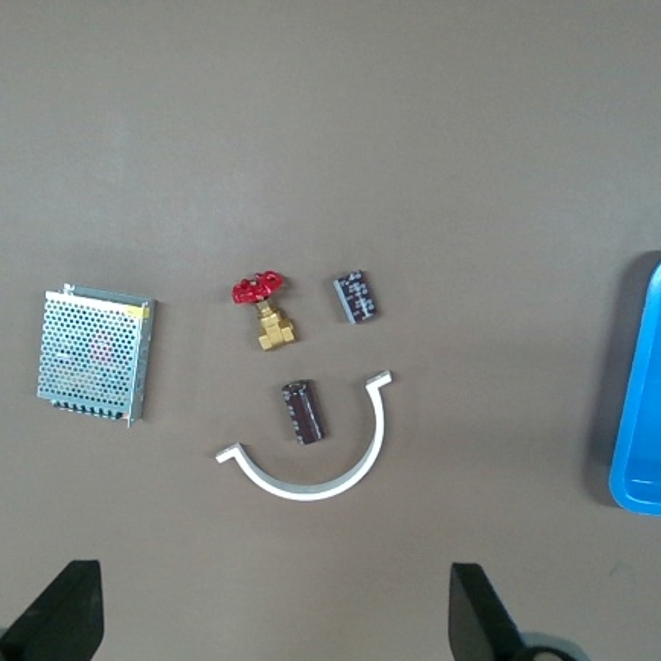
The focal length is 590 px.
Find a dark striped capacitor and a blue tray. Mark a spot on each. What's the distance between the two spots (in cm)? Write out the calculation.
Dark striped capacitor: pixel (305, 413), depth ≈ 60.0 cm
Blue tray: pixel (631, 413), depth ≈ 57.2 cm
Offset in the image plane ≈ 31.8 cm
Depth offset = 60.0 − 57.2 = 2.8 cm
Total distance = √(offset in the image plane² + depth offset²) = √(31.8² + 2.8²) = 31.9 cm
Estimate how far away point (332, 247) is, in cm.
59.4
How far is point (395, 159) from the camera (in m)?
0.576
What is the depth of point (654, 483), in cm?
61.2
